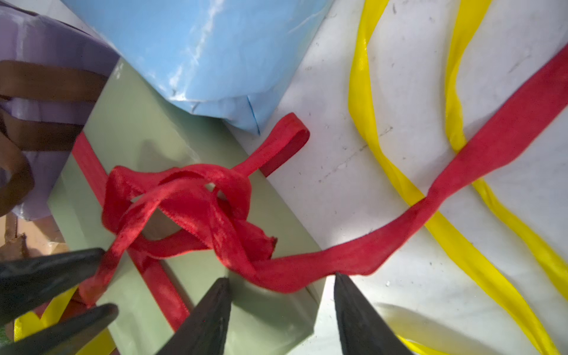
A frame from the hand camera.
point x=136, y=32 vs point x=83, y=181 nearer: Point x=136, y=32.
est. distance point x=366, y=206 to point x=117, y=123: 6.3 inches.
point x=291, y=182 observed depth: 5.8 inches.
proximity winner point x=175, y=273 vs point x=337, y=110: Point x=175, y=273.
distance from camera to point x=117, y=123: 4.6 inches.
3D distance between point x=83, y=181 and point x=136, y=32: 4.1 inches.
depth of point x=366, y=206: 5.1 inches.
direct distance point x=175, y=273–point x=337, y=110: 5.2 inches.
